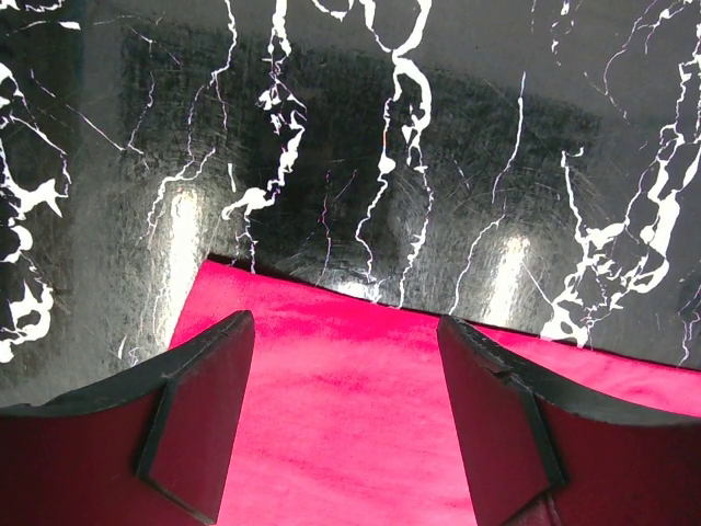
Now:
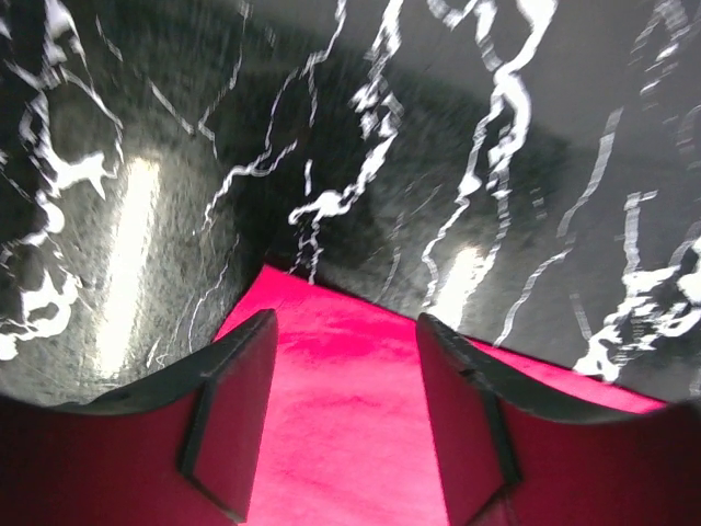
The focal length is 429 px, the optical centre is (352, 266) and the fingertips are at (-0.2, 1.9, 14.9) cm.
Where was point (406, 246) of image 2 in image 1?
[336, 228]
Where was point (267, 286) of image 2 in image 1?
[212, 279]
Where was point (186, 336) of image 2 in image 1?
[151, 331]
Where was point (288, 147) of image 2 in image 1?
[209, 152]
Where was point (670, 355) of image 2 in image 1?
[644, 312]
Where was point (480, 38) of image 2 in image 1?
[368, 27]
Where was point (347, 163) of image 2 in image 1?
[265, 159]
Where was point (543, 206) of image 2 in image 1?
[467, 176]
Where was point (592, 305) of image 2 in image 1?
[544, 267]
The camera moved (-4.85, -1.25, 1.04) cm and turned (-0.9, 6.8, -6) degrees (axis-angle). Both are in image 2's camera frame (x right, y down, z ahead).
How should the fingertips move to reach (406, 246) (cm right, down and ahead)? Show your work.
In image 1: (336, 228)
Lens distortion: small
Without the rotation = (336, 228) rotated by (0.9, -6.8, 6) degrees = (289, 217)
Disparity in x = 289 - 406 = -117 px
Pixels from centre = 289 - 352 = -63 px
Depth = (focal length * move right - pixels from centre * move ahead) / disparity = (429 * (-4.85) - (-63) * 1.04) / (-117) = (-2080.65 - (-65.52)) / (-117) = -2015.13 / (-117) = 17.2 cm
Right of the camera = (x - centre x) * depth / focal length = (406 - 352) * 17.2 / 429 = 2.2 cm
Down from the camera = (y - centre y) * depth / focal length = (246 - 266) * 17.2 / 429 = -0.8 cm
From the fingertips = (right, down, depth) - fingertips = (2.2, -0.8, 17.2) - (-0.2, 1.9, 14.9) = (2.4, -2.7, 2.3) cm
Is that point where the fingertips would close? no
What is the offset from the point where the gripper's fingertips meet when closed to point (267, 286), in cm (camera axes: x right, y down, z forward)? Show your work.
In image 1: (212, 279)
Lens distortion: small
Without the rotation = (212, 279) rotated by (0.9, -6.8, 6) degrees = (153, 255)
Disparity in x = 153 - 267 = -114 px
Pixels from centre = 153 - 352 = -199 px
Depth = (focal length * move right - pixels from centre * move ahead) / disparity = (429 * (-4.85) - (-199) * 1.04) / (-114) = (-2080.65 - (-206.96)) / (-114) = -1873.69 / (-114) = 16.4 cm
Right of the camera = (x - centre x) * depth / focal length = (267 - 352) * 16.4 / 429 = -3.2 cm
Down from the camera = (y - centre y) * depth / focal length = (286 - 266) * 16.4 / 429 = 0.8 cm
From the fingertips = (right, down, depth) - fingertips = (-3.2, 0.8, 16.4) - (-0.2, 1.9, 14.9) = (-3.0, -1.1, 1.5) cm
Is that point where the fingertips would close? no
